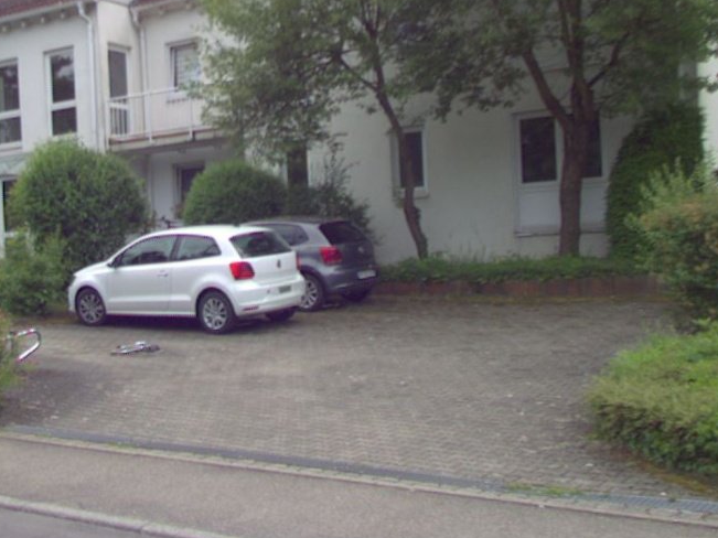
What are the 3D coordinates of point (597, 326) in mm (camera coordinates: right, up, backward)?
(1724, -421, -8843)

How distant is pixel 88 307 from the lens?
10.9m

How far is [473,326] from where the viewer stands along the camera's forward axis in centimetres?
901

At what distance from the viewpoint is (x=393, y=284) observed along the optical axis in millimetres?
11845

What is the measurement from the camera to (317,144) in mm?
18253

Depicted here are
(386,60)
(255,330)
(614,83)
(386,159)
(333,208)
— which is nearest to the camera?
(255,330)

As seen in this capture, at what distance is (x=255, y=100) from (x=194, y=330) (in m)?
12.4

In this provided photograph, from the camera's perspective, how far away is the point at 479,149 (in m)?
20.7

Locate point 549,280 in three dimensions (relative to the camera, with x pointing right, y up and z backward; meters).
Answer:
(1.87, -0.11, -11.97)

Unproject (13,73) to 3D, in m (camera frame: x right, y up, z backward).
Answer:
(-8.73, 4.89, -27.03)

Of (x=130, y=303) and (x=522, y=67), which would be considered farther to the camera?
(x=522, y=67)

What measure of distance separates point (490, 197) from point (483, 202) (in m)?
0.12

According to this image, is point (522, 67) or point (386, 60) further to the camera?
point (522, 67)

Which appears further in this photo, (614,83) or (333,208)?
(614,83)

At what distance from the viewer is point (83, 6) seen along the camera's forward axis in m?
24.2

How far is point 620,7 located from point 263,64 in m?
5.50

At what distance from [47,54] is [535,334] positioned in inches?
751

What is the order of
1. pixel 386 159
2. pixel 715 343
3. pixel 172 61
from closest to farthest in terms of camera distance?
pixel 715 343 → pixel 386 159 → pixel 172 61

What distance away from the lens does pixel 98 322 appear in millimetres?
9843

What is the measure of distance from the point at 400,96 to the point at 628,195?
5230 millimetres

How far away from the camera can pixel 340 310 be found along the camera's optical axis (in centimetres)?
1011

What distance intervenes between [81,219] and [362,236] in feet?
14.3

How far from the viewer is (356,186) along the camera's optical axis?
17.7 meters
